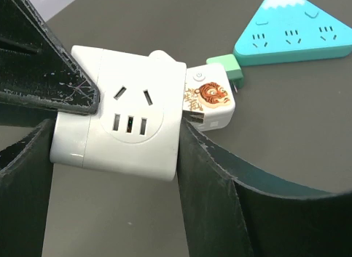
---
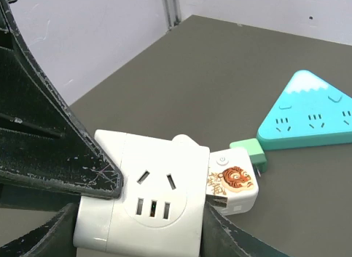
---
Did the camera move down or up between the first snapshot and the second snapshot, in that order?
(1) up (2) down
1
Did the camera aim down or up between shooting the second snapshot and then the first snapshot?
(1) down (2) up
1
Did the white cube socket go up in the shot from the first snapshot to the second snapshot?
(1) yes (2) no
2
